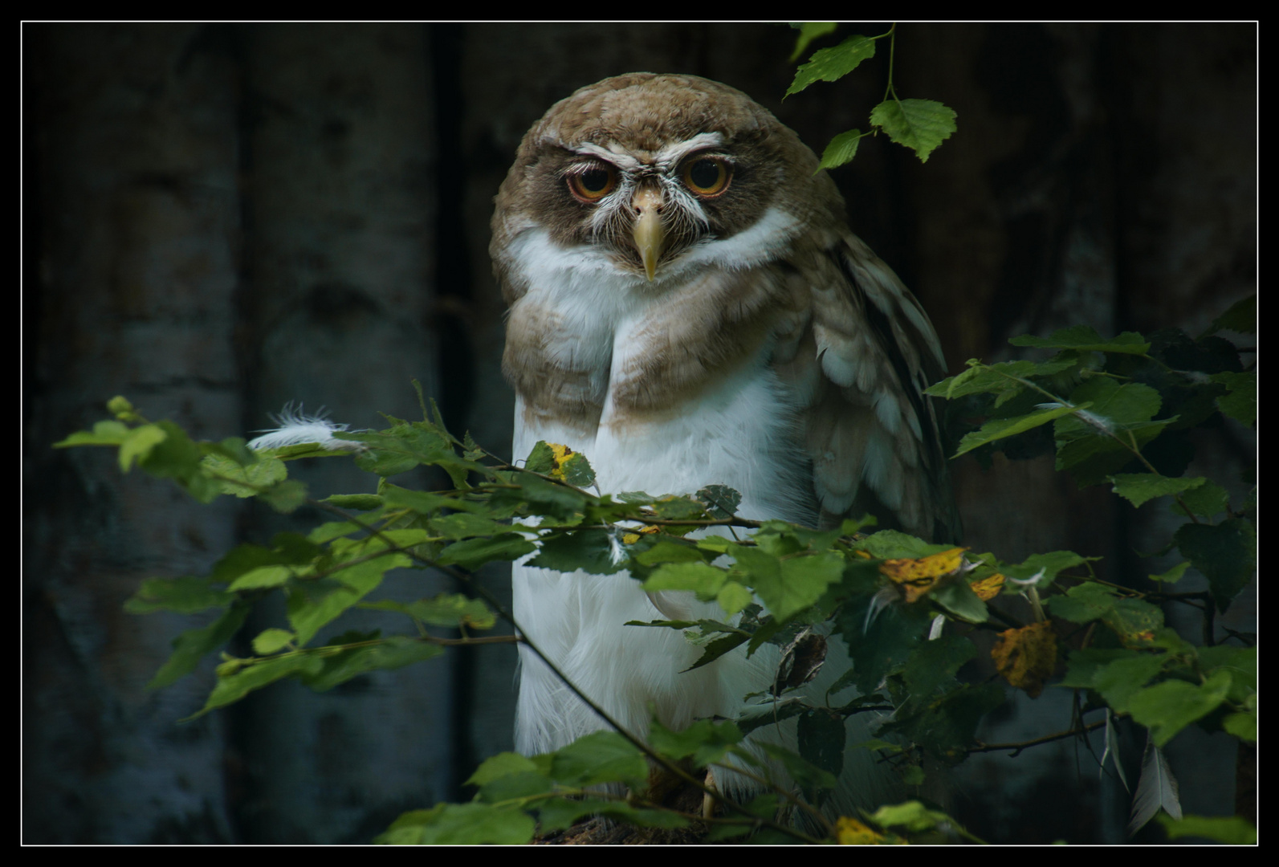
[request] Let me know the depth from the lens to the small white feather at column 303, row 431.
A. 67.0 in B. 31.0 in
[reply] B
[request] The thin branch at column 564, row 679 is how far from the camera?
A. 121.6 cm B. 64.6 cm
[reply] B
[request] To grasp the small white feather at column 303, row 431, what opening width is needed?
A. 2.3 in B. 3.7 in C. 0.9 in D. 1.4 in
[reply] C
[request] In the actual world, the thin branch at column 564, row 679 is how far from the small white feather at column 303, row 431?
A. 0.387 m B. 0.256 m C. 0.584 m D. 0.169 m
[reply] B
